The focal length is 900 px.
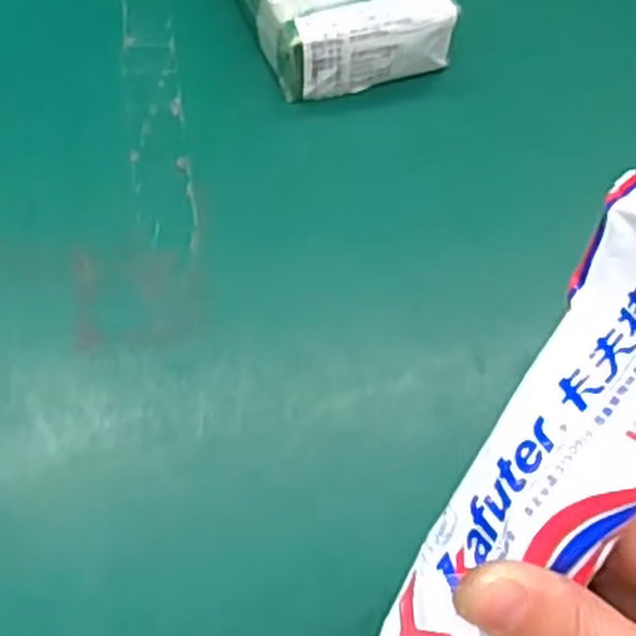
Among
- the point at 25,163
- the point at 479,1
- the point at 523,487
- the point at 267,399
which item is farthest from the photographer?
the point at 479,1

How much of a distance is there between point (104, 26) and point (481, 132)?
0.229 m

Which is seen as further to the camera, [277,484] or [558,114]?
[558,114]

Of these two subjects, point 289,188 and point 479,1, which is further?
point 479,1

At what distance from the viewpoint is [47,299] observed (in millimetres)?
422

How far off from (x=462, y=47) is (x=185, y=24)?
16.6 centimetres

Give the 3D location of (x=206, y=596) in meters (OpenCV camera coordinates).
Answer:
(-0.042, 0.105, 0.345)

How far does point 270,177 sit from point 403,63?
4.11 inches

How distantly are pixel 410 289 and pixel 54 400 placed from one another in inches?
6.63

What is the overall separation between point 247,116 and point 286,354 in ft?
0.509

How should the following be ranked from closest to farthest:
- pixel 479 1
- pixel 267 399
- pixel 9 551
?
1. pixel 9 551
2. pixel 267 399
3. pixel 479 1

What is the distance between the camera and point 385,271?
43.6 centimetres

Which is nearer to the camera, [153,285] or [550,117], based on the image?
[153,285]

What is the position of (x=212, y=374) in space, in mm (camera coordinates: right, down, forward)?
(-46, 25, 400)

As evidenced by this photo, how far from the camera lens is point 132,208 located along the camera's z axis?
45.2cm

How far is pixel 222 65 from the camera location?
0.512 meters

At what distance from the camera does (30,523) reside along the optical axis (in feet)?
1.178

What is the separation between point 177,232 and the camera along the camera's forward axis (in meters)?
0.445

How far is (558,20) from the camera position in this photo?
558 mm

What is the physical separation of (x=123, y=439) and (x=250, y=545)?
0.233 feet

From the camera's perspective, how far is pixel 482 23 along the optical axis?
21.68 inches

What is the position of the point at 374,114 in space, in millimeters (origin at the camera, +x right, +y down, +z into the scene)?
(32, -114, 503)

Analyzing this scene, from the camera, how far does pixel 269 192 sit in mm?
464
